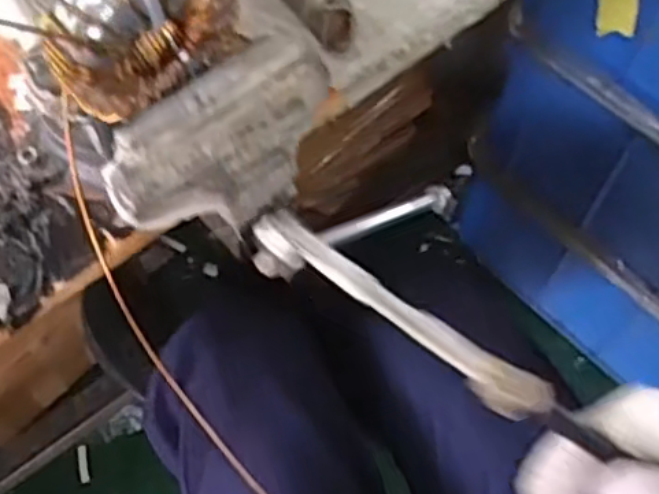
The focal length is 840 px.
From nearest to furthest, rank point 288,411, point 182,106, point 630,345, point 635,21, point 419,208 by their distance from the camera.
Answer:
1. point 182,106
2. point 419,208
3. point 288,411
4. point 635,21
5. point 630,345

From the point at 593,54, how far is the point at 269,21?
421mm

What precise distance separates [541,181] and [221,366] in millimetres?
612

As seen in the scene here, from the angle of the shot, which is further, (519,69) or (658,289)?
(658,289)

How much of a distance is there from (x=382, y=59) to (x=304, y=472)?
25.6 centimetres

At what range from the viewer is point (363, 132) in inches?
43.14

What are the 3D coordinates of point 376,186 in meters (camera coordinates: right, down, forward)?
(0.067, -0.089, 1.258)

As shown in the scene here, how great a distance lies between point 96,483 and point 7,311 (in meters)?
0.77

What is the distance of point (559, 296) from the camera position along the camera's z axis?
3.965 feet

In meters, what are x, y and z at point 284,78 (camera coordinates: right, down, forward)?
(-0.020, -0.072, 0.359)

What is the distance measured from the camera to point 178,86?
1.152 feet

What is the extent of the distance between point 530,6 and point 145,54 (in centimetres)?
58.9

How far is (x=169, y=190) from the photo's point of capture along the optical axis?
34.3cm

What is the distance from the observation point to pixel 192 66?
13.89 inches

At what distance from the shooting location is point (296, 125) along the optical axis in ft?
1.20

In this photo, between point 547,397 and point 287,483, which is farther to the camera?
point 287,483

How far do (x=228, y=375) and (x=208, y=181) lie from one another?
22.4 centimetres

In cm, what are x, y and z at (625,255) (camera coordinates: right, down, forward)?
(34.3, 1.0, 102.2)

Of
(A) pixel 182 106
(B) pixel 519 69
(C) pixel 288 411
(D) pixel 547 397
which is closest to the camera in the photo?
(D) pixel 547 397

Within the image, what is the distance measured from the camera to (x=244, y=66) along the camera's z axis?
0.36m

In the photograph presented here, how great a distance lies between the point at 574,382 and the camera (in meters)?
1.21

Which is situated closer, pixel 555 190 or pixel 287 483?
pixel 287 483

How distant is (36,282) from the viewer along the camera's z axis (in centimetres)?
45.2
